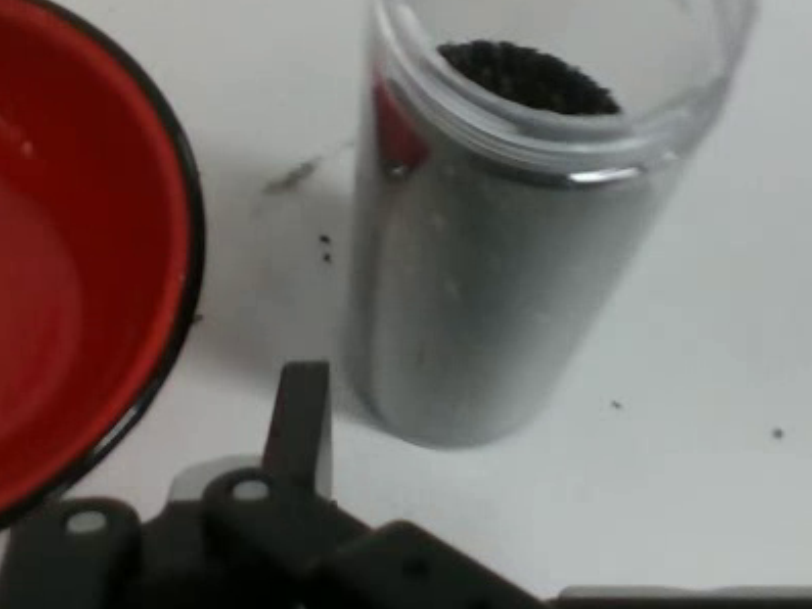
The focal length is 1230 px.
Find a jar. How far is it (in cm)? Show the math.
Location: (500, 211)
Endpoints: (368, 78), (672, 187)
Span in pixels = sqrt((672 - 368)^2 + (187 - 78)^2) = 323 px
Physical span: about 5.7 cm
Depth = focal length * physical span / span in pixels = 1230 * 5.7 / 323 = 21.7 cm
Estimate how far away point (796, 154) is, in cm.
39.5
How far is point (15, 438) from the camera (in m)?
0.332
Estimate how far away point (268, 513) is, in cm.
13.6
